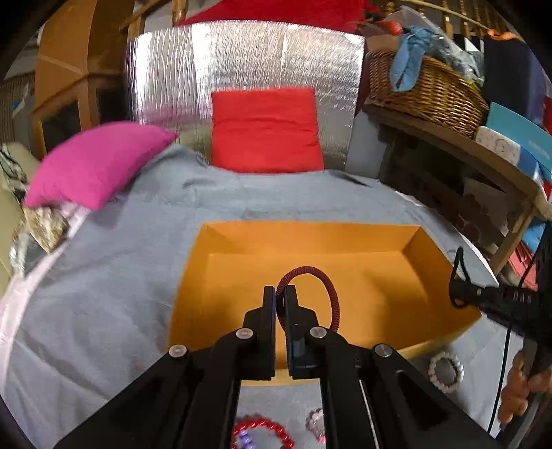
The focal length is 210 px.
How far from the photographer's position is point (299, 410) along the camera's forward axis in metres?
0.16

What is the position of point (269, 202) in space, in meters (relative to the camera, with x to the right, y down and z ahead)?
(-0.014, -0.074, 0.456)

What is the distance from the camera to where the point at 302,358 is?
67 millimetres

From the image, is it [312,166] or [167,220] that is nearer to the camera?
[167,220]

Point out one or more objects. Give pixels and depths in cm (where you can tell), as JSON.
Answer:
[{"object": "orange box", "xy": [345, 273], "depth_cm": 30.1}, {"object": "grey cloth", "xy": [103, 294], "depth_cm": 23.9}, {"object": "dark red ribbed cord bracelet", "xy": [321, 283]}]

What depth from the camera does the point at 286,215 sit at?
0.42m

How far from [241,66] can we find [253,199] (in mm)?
609

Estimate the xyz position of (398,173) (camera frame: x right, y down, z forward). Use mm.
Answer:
(624, -321, 904)

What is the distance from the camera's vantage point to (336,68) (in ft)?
2.11

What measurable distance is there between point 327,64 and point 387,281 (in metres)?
0.85

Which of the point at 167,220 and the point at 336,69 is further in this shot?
the point at 336,69

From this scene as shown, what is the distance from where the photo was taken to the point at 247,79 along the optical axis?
664 millimetres

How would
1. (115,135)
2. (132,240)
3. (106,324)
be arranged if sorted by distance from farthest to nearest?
1. (115,135)
2. (132,240)
3. (106,324)

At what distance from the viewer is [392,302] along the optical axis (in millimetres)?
257

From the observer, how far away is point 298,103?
69.3 centimetres

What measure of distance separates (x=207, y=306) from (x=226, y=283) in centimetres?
4.4

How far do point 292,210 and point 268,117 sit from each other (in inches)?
17.88

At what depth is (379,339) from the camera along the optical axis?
213 millimetres
